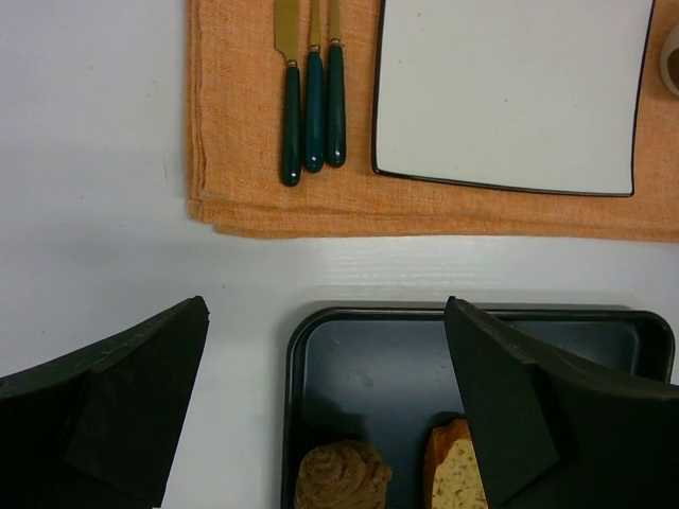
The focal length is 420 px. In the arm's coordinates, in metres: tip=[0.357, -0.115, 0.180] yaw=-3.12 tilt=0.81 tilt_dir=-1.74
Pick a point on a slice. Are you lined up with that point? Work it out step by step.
Slice: pixel (454, 475)
Going straight down, the gripper lands at: (291, 262)
Error right in the image: about 0.128 m
Error up in the image: about -0.180 m
Image right, in the arm's axes = (cos(yaw), sin(yaw)) = (cos(-3.12), sin(-3.12)) = (-1.000, -0.022)
Image up, in the arm's axes = (-sin(yaw), cos(yaw)) = (0.022, -1.000)
Move = error right * image right + error up * image up = 0.128 * (-1.000, -0.022) + (-0.180) * (0.022, -1.000) = (-0.132, 0.177) m
Goal = tip + move = (0.357, -0.115) + (-0.132, 0.177) = (0.225, 0.062) m
Distance to move = sqrt((-0.132)^2 + 0.177^2) = 0.221 m
Lined up (within 0.02 m)? 0.221 >= 0.02, so no
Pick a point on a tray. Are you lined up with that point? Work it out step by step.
Tray: pixel (371, 361)
Going straight down, the gripper lands at: (291, 262)
Error right in the image: about 0.063 m
Error up in the image: about -0.083 m
Image right, in the arm's axes = (cos(yaw), sin(yaw)) = (cos(-3.12), sin(-3.12)) = (-1.000, -0.022)
Image up, in the arm's axes = (-sin(yaw), cos(yaw)) = (0.022, -1.000)
Move = error right * image right + error up * image up = 0.063 * (-1.000, -0.022) + (-0.083) * (0.022, -1.000) = (-0.065, 0.082) m
Goal = tip + move = (0.357, -0.115) + (-0.065, 0.082) = (0.292, -0.033) m
Distance to move = sqrt((-0.065)^2 + 0.082^2) = 0.105 m
Lined up (within 0.02 m)? 0.105 >= 0.02, so no
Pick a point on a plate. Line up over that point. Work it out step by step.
Plate: pixel (509, 95)
Going straight down, the gripper lands at: (291, 262)
Error right in the image: about 0.167 m
Error up in the image: about 0.124 m
Image right, in the arm's axes = (cos(yaw), sin(yaw)) = (cos(-3.12), sin(-3.12)) = (-1.000, -0.022)
Image up, in the arm's axes = (-sin(yaw), cos(yaw)) = (0.022, -1.000)
Move = error right * image right + error up * image up = 0.167 * (-1.000, -0.022) + 0.124 * (0.022, -1.000) = (-0.164, -0.128) m
Goal = tip + move = (0.357, -0.115) + (-0.164, -0.128) = (0.193, -0.243) m
Distance to move = sqrt((-0.164)^2 + (-0.128)^2) = 0.208 m
Already lined up (within 0.02 m)? 0.208 >= 0.02, so no
